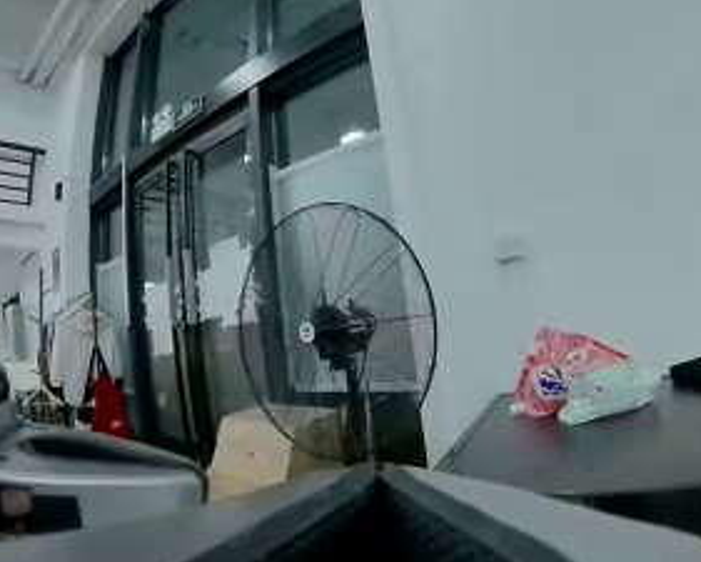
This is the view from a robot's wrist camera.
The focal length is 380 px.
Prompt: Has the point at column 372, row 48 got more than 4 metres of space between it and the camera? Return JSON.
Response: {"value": false}

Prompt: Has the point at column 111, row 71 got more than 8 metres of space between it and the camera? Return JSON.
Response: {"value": false}

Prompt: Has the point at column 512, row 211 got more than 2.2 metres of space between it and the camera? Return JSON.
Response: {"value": false}

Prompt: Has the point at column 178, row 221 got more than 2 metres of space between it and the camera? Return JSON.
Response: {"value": true}

